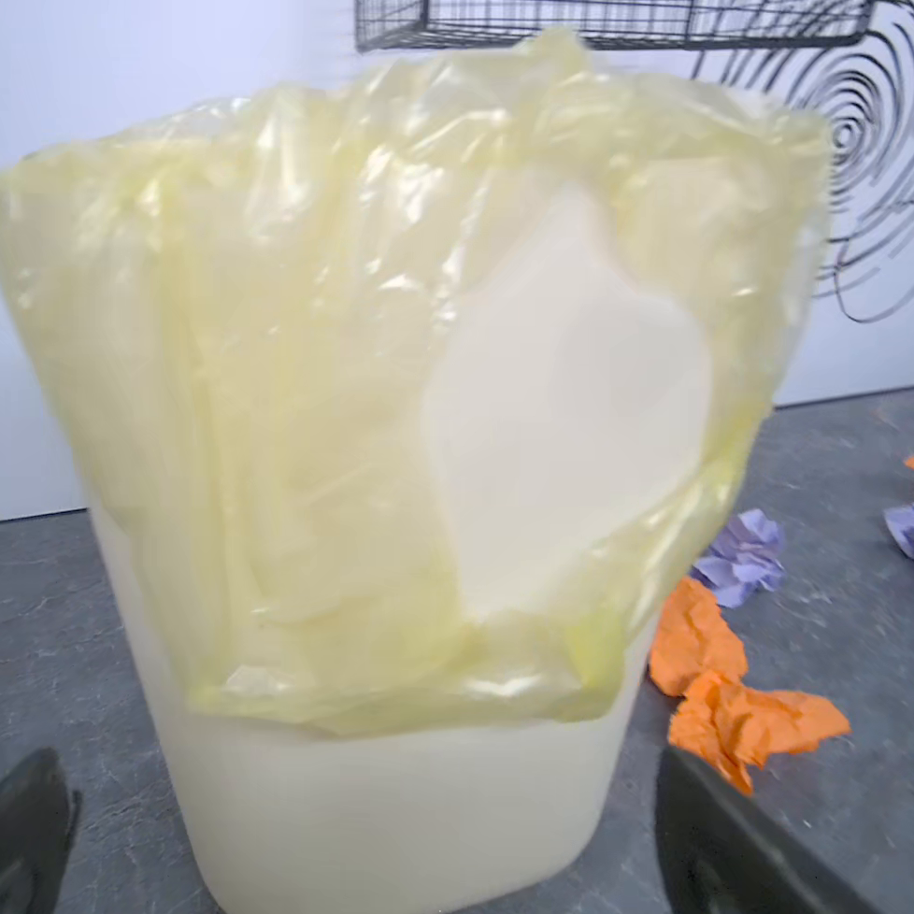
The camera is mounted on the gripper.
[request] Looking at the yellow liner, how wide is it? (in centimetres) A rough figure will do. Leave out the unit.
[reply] 17
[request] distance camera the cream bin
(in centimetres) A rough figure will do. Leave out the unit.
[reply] 21
